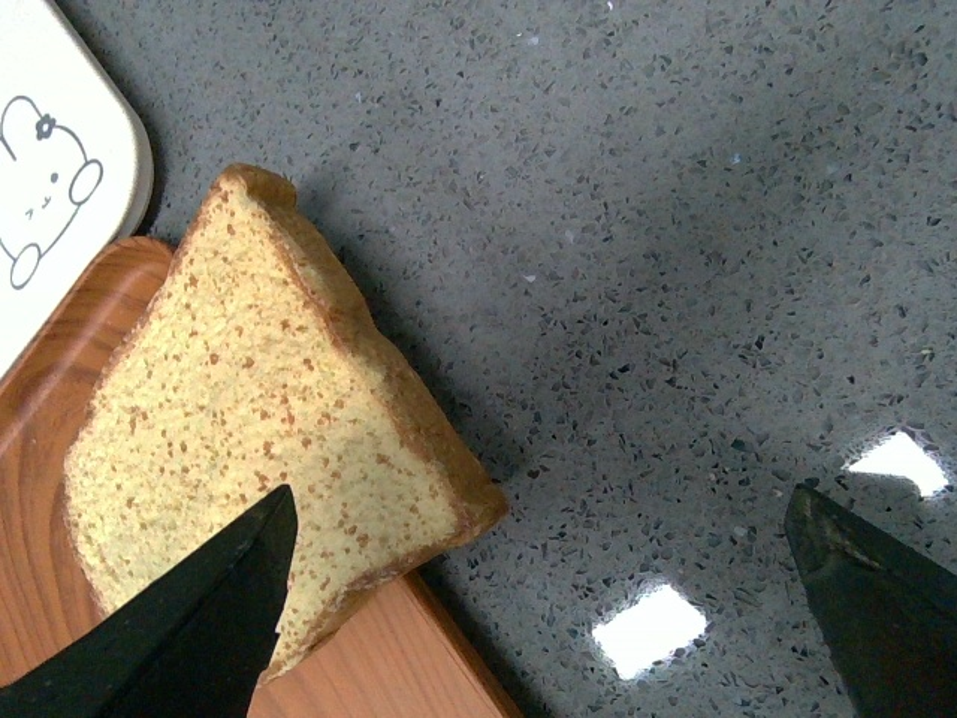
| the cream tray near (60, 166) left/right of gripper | left |
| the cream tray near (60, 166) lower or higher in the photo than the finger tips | higher |
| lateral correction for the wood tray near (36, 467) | left |
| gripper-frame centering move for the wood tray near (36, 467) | left 18.3 cm, down 8.2 cm |
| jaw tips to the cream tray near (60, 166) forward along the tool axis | 17.0 cm |
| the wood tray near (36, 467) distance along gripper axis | 10.5 cm |
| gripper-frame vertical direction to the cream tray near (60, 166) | up |
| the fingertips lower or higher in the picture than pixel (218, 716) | higher |
